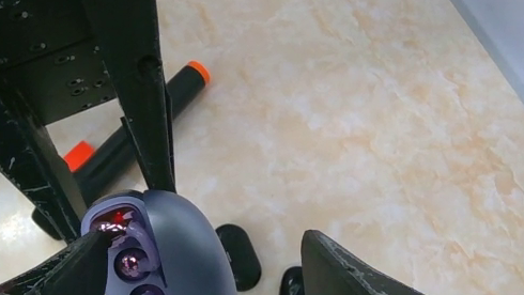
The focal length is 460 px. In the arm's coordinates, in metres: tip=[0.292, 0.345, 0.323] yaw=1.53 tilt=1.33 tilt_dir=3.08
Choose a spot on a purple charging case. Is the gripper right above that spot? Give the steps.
Purple charging case: pixel (171, 285)
Where the gripper would land: (205, 240)
Error right in the image ≈ -0.010 m
Error up in the image ≈ -0.014 m
Image right, in the arm's axes = (cos(yaw), sin(yaw)) = (cos(1.53), sin(1.53)) = (0.041, 0.999)
Image up, in the arm's axes = (-sin(yaw), cos(yaw)) = (-0.999, 0.041)
Move = error right * image right + error up * image up = -0.010 * (0.041, 0.999) + (-0.014) * (-0.999, 0.041) = (0.014, -0.011) m
Target = tip + move = (0.292, 0.345) + (0.014, -0.011) = (0.306, 0.334) m
Distance to move = sqrt(0.014^2 + (-0.011)^2) = 0.018 m
Lined up (within 0.02 m)? 0.018 < 0.02, so yes
